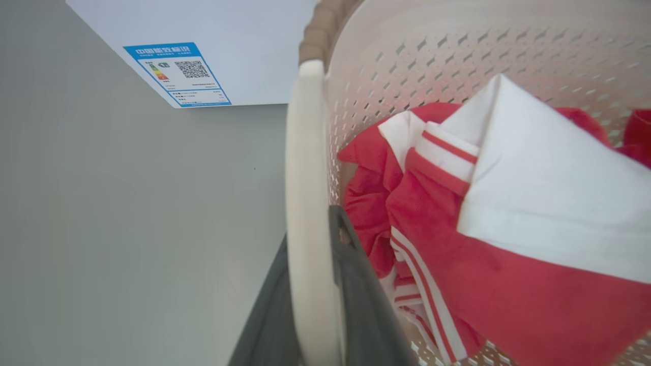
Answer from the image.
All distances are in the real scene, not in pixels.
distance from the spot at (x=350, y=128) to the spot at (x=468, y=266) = 110 millimeters
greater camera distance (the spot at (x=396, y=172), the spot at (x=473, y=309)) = the spot at (x=396, y=172)
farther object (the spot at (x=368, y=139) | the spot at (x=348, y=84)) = the spot at (x=368, y=139)
